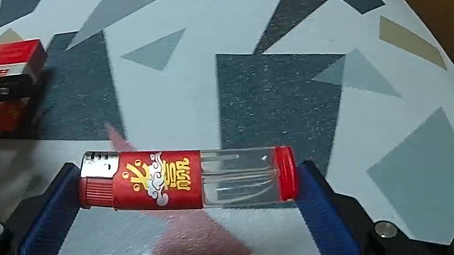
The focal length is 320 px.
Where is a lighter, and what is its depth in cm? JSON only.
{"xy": [190, 179], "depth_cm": 10.1}
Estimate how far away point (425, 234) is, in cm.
14.5
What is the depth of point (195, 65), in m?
0.27
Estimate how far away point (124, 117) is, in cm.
24.0
